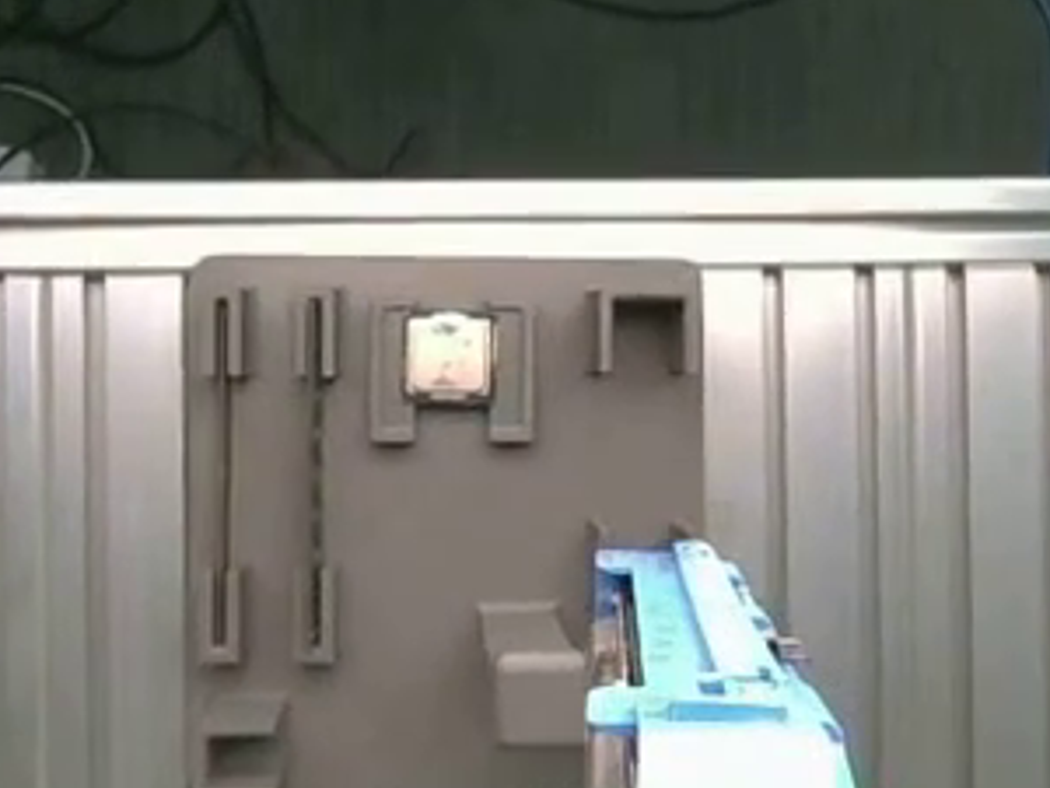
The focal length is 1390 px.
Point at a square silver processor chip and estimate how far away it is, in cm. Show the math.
Location: (449, 348)
Edge pixels: (451, 313), (451, 404)
Apparent size = 404 - 313 = 91 px
Real size ~ 3.6 cm
Distance = focal length * real size / apparent size = 1390 * 3.6 / 91 = 55.0 cm
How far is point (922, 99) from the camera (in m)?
1.439
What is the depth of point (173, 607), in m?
0.556
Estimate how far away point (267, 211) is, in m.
0.566
